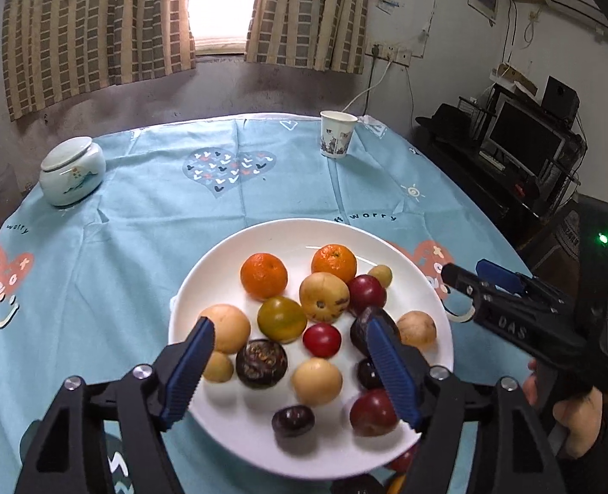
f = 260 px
**Say the depth of the small red cherry tomato @ [321, 339]. Give it in metres. Digits only.**
0.203

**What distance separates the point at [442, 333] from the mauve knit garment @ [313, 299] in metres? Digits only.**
Not visible

**Report the depth value at the point at [424, 100]. Give it in metres. Digits only.**
1.112

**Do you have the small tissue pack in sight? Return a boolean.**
False

**Does this frame include the dark red plum? Return a boolean.**
True

